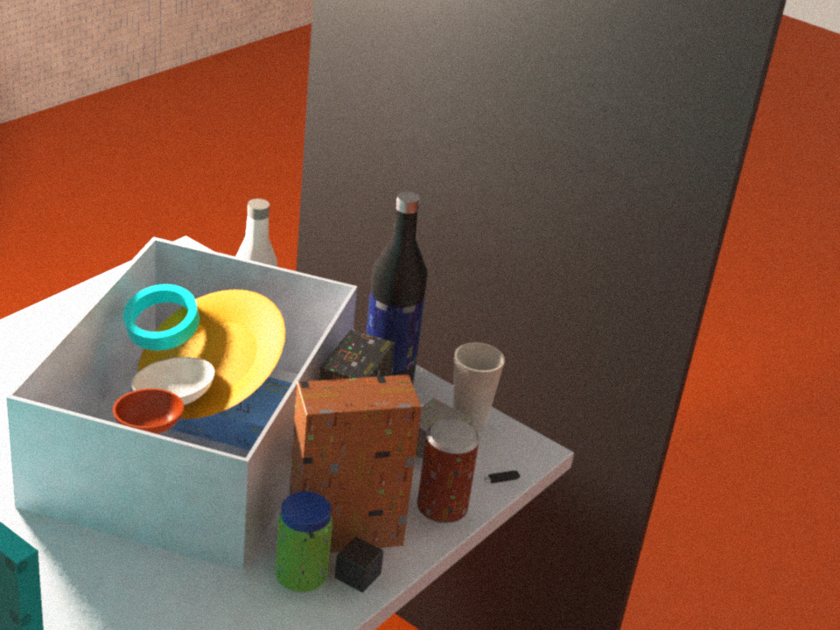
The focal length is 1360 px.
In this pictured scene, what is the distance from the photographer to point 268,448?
159.2 centimetres

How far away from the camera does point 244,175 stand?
4.25 metres

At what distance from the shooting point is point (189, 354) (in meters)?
1.78

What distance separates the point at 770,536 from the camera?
3.08 meters

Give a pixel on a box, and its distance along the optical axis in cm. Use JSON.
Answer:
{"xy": [358, 454], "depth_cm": 157.6}

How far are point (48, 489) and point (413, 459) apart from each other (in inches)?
17.40

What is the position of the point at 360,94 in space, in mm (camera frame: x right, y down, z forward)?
(-100, -370, 2273)

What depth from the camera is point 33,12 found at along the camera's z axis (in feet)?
14.05

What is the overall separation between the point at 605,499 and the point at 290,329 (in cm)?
67.5

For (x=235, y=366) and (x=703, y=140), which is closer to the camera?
(x=235, y=366)

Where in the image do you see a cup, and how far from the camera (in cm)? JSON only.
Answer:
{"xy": [476, 381], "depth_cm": 182.1}

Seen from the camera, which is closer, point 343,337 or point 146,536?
point 146,536

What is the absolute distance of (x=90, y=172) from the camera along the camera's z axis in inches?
163.79

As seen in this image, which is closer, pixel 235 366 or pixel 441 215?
pixel 235 366

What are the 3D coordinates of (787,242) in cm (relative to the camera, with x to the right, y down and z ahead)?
(115.1, -22.6, 425.4)

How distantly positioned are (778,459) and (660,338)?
1.39 m

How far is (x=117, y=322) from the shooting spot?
183.3 centimetres

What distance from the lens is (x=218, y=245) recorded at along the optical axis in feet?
12.74

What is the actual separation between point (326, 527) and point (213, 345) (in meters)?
0.35
